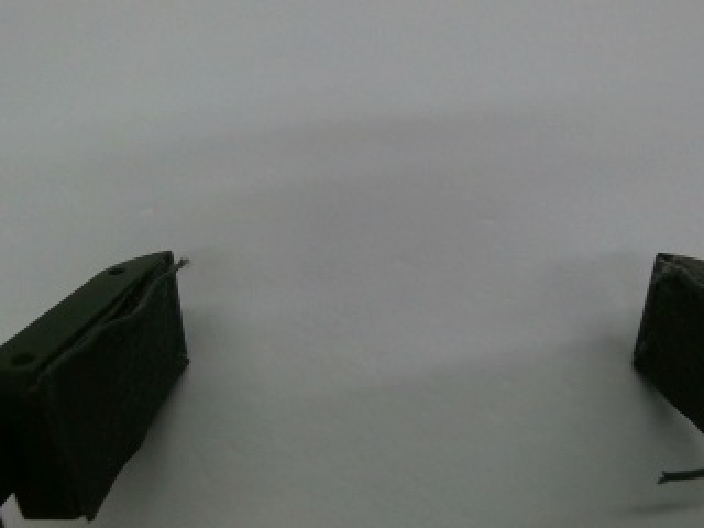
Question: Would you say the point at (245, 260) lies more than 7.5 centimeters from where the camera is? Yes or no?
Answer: Yes

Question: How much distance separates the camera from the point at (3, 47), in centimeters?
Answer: The point at (3, 47) has a depth from the camera of 17.4 centimeters.

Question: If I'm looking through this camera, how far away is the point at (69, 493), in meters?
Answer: The distance from the camera to the point at (69, 493) is 0.067 meters.

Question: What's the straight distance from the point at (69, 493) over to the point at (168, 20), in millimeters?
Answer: Straight-line distance, the point at (69, 493) to the point at (168, 20): 166 millimeters.

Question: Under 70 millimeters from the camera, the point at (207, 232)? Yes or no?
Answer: No

